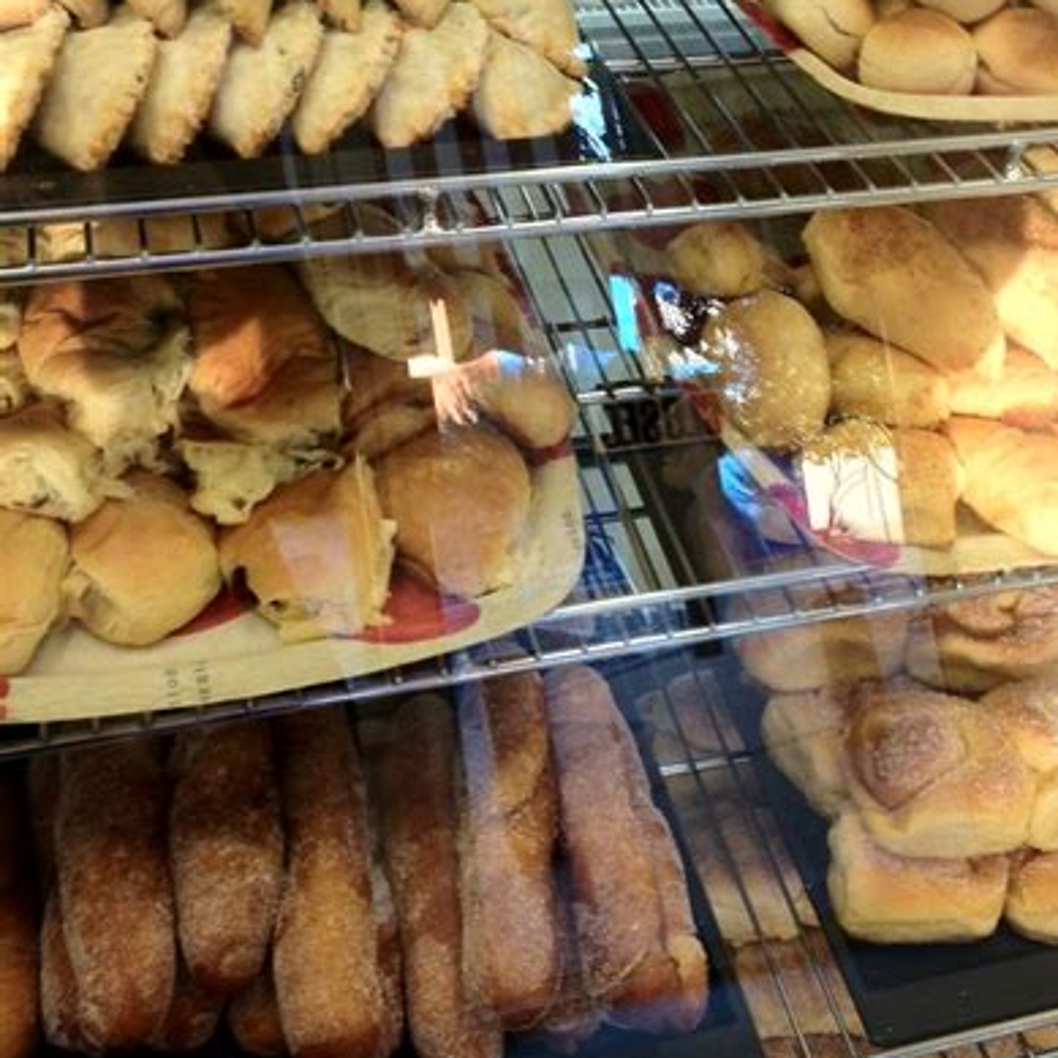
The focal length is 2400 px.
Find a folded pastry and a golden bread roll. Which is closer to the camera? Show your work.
Folded pastry: pixel (316, 556), depth ≈ 118.6 cm
Golden bread roll: pixel (904, 286), depth ≈ 135.0 cm
Depths: 118.6 < 135.0
Closer to the camera: folded pastry
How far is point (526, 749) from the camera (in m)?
1.32
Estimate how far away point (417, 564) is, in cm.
120.4
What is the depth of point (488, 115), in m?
1.12
